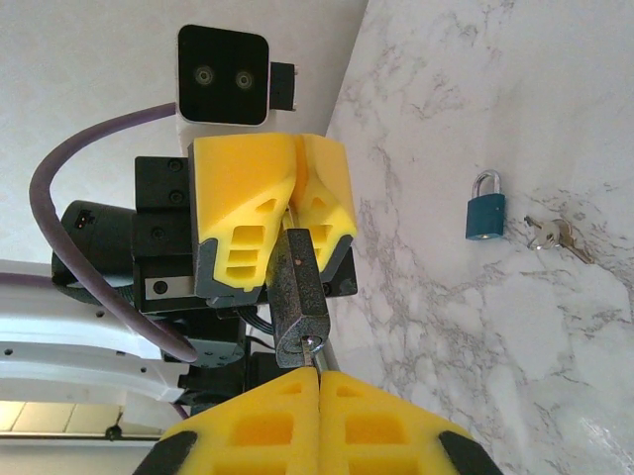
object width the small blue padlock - 2.3 cm
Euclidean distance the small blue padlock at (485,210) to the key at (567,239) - 5.0 cm
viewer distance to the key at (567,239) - 18.6 cm
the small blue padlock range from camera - 22.8 cm
